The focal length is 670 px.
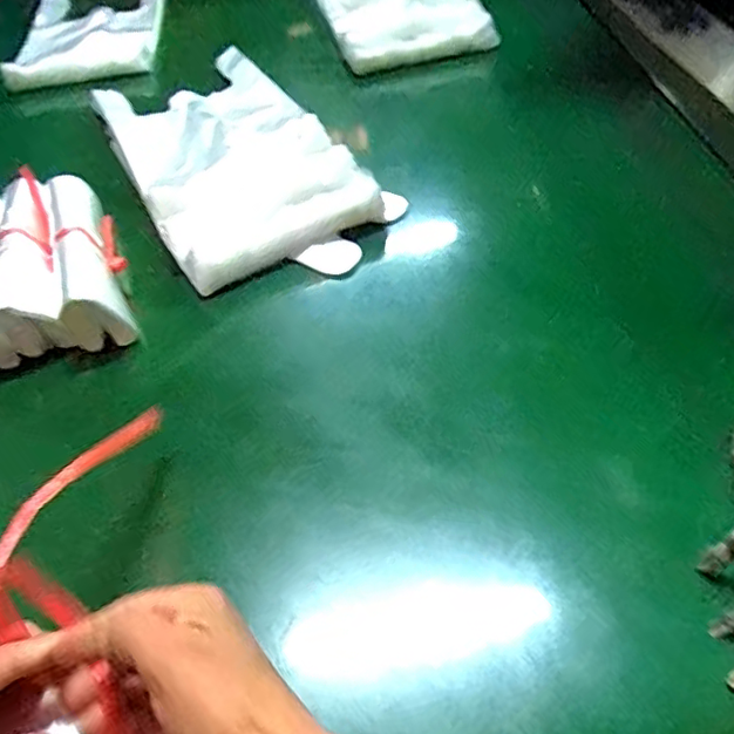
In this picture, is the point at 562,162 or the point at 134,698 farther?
the point at 562,162

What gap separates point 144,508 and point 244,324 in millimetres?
179

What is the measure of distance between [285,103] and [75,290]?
344 millimetres

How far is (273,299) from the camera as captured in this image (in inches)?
22.72

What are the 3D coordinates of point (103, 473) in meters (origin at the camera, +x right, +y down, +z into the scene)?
(-0.159, 0.064, 0.403)

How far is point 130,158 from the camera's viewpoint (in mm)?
778

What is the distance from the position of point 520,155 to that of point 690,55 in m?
0.214

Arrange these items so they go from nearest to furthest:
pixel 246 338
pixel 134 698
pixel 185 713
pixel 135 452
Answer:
1. pixel 185 713
2. pixel 134 698
3. pixel 135 452
4. pixel 246 338

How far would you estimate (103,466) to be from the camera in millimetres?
402

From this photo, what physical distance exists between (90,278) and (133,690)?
1.298ft

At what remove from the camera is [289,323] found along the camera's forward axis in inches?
21.57

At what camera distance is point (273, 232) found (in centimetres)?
59.2

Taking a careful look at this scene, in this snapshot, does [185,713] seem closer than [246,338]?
Yes

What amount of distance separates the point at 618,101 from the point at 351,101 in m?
0.335

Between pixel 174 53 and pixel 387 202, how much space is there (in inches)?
26.39

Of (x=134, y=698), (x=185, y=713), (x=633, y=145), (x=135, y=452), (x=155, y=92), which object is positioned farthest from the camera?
(x=155, y=92)

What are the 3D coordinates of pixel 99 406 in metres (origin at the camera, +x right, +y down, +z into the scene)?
(-0.226, 0.033, 0.561)

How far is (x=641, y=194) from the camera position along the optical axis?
78.9cm

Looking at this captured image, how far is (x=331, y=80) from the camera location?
2.678 feet

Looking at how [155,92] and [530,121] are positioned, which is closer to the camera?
[530,121]

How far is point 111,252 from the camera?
0.595 metres

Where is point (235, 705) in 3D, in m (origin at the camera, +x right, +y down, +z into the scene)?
(-0.050, 0.128, 0.252)

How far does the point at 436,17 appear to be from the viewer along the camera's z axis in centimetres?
82.4
